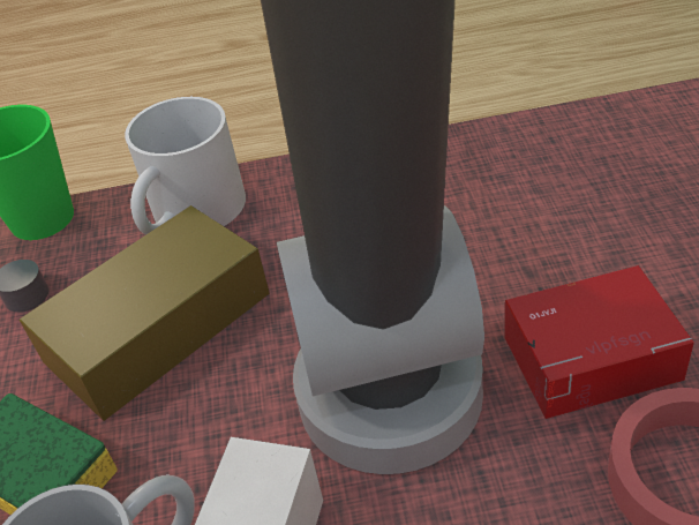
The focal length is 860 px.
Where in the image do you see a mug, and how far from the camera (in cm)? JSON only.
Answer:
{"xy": [185, 171], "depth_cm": 65.7}

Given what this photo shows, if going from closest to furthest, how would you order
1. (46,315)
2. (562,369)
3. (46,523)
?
(46,523), (562,369), (46,315)

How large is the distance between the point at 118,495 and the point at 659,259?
40.8cm

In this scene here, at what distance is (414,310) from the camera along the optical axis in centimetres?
45.0

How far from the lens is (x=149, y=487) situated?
0.44 m

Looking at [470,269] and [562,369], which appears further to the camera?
[562,369]

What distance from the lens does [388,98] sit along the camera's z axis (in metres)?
0.31

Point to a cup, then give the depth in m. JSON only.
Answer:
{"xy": [20, 175], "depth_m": 0.668}

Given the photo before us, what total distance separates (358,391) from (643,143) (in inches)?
14.52

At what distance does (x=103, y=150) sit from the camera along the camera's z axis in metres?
1.88

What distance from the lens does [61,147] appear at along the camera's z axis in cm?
190.6

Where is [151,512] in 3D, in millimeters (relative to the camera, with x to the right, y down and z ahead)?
(-120, 152, 521)

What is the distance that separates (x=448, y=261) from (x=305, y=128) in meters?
0.15

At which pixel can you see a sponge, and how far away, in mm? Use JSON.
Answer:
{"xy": [25, 455], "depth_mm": 524}

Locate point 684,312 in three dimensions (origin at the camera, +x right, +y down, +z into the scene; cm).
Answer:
(23.0, 3.4, 58.4)

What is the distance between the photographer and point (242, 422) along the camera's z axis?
22.07 inches

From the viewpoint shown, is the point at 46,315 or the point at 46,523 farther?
the point at 46,315

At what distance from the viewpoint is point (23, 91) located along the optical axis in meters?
2.10

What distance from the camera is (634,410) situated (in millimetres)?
504

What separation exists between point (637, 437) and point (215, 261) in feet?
0.99
